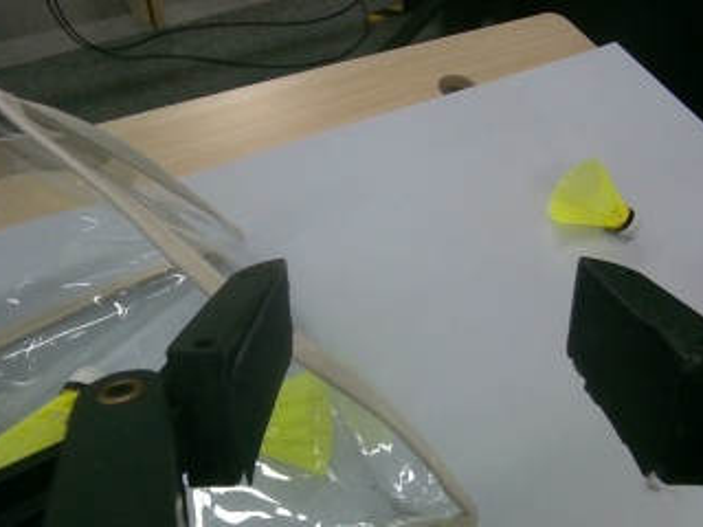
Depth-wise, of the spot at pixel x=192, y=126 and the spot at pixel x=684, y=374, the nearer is the spot at pixel x=684, y=374.
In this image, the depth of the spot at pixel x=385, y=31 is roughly 164 cm.
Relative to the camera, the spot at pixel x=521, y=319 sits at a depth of 38 cm.
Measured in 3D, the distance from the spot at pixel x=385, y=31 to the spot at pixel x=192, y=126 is 138 cm.
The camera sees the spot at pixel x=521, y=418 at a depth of 34 cm.
